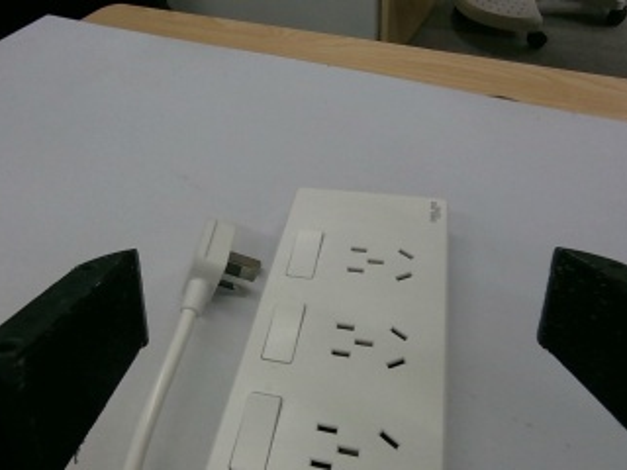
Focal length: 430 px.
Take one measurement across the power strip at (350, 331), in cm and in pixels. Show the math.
True span ~ 8.4 cm
Opposite edges: (253, 328), (445, 334)
Span in pixels = sqrt((445 - 253)**2 + (334 - 328)**2) = 192 px
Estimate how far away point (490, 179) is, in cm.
27.4
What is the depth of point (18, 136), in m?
0.36
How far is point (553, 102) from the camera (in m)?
0.35
